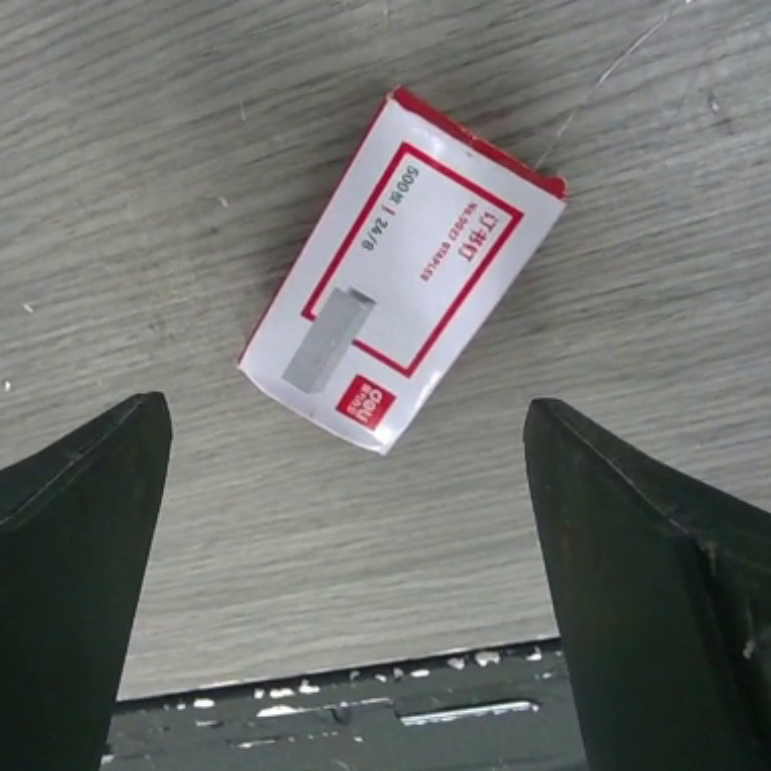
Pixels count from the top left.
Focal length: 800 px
**Where along the depth axis is the red-and-white box, counting from the camera?**
About 0.152 m from the camera.

**Do you know how wide the red-and-white box is?**
The red-and-white box: about 0.038 m.

**Along whichever side is longest, how long is the red-and-white box?**
It comes to about 0.069 m.

**Along the viewing direction, how far away is the chipped black mounting strip at (481, 725)?**
Estimated at 0.222 m.

